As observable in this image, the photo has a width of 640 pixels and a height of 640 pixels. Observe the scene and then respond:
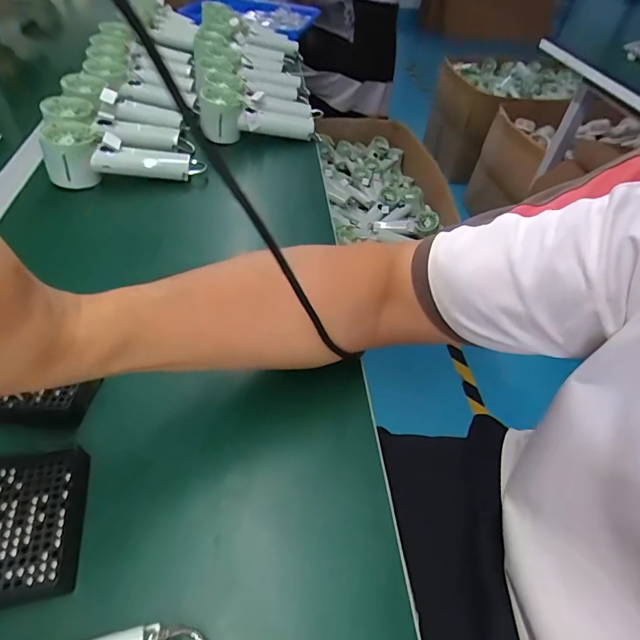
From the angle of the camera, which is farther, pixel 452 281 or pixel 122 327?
pixel 452 281

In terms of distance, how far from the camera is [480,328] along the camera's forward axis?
0.926 ft

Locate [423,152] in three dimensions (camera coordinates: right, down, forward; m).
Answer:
(0.392, -0.633, 1.571)

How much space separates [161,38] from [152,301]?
90.5 centimetres

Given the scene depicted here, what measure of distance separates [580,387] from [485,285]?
9.3cm

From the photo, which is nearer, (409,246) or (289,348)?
(289,348)

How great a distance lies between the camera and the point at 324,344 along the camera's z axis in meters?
0.31

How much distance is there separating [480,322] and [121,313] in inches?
8.70

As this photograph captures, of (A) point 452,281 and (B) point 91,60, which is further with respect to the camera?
(B) point 91,60

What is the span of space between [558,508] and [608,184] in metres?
0.22

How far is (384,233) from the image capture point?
46.25 inches

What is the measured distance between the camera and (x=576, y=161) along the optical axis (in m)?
1.31

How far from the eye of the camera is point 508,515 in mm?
331

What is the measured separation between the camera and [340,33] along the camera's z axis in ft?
5.09

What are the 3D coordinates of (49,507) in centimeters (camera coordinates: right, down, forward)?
(-17.6, 12.2, 27.0)

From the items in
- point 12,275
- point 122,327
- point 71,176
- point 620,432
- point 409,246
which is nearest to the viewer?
point 12,275

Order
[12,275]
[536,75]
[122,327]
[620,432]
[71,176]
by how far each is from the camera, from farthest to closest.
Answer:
[536,75], [71,176], [620,432], [122,327], [12,275]

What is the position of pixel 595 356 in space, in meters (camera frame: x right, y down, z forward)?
(0.167, 0.022, 0.252)

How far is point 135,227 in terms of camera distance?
0.65m

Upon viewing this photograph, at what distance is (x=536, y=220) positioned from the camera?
25.0 cm

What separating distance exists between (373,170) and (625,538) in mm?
1360

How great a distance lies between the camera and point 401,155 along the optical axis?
1601 mm

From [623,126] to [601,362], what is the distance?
2036 mm
